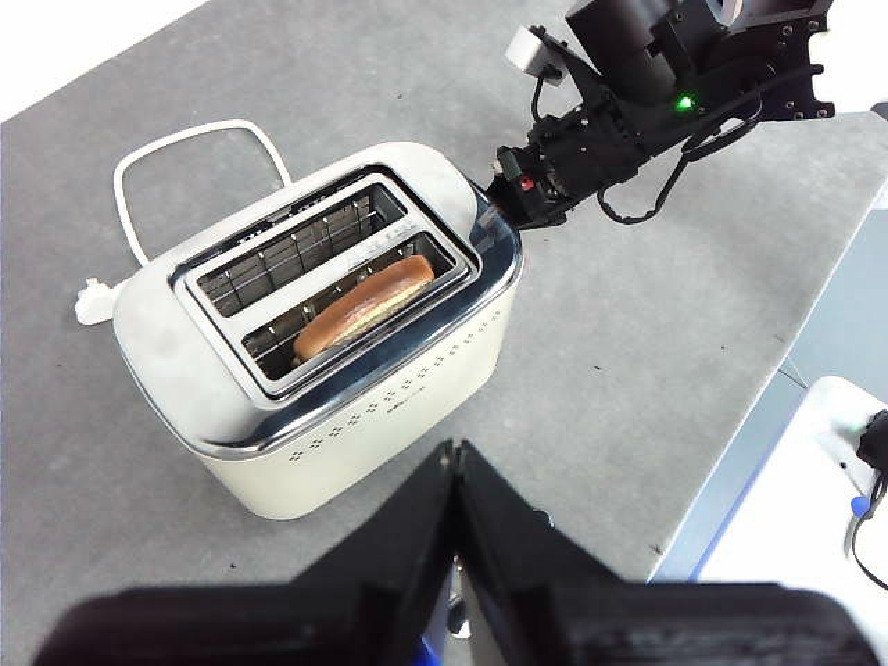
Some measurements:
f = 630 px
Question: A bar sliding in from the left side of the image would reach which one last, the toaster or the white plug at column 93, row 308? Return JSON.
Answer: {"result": "the toaster"}

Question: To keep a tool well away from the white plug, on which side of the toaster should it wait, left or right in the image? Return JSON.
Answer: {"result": "right"}

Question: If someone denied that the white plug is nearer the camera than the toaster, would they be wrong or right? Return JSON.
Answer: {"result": "right"}

